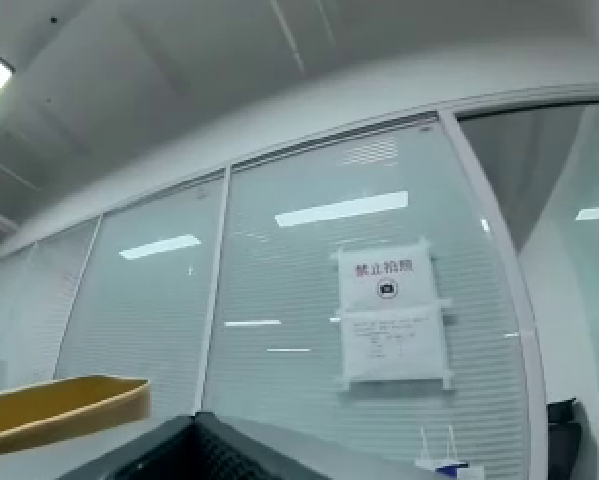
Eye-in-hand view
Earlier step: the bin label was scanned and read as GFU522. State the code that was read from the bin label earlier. The bin label was read as GFU522.
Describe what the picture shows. A tilted, upward view of an indoor space shows a glass partition with paper notices taped to it, with a yellow container and a dark object at the bottom edge.
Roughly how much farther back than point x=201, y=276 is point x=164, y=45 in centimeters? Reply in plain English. 71.9 centimeters.
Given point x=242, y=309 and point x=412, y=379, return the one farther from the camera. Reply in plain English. Point x=242, y=309.
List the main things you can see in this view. Glass partition, paper signs, yellow container, black object, ceiling lights
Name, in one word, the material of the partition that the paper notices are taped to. Glass
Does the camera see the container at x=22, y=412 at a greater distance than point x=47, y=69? no
